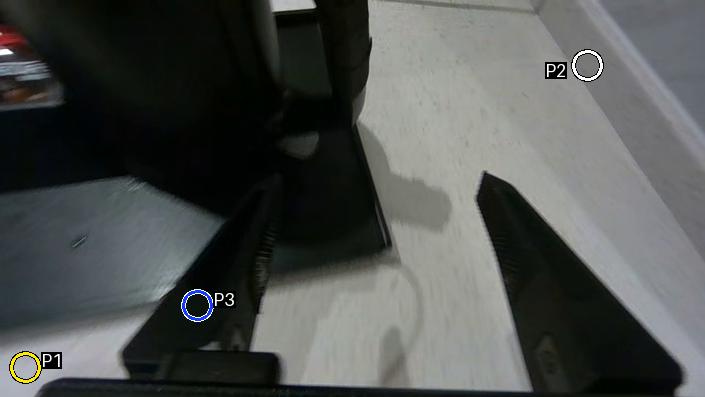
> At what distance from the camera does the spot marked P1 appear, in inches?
8.0
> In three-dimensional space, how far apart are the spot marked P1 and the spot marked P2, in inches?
20.0
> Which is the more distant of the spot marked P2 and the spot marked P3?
spot marked P2
